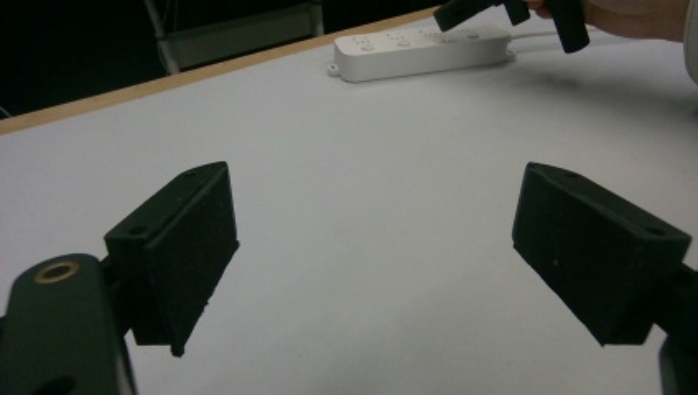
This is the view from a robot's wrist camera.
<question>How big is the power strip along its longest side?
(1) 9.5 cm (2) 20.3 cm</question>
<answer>2</answer>
